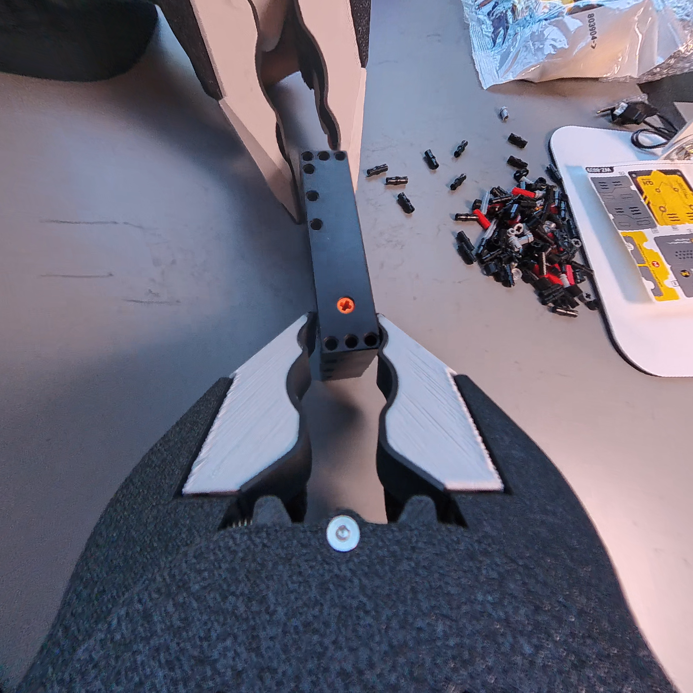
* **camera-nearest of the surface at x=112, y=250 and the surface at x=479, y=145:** The surface at x=112, y=250.
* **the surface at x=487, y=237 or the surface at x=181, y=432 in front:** The surface at x=181, y=432.
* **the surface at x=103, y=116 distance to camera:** 20.2 cm.
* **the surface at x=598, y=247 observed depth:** 21.8 cm.
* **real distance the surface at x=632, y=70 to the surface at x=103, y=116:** 45.5 cm.
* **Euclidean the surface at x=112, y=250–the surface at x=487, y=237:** 24.4 cm.
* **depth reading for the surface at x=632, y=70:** 27.3 cm.
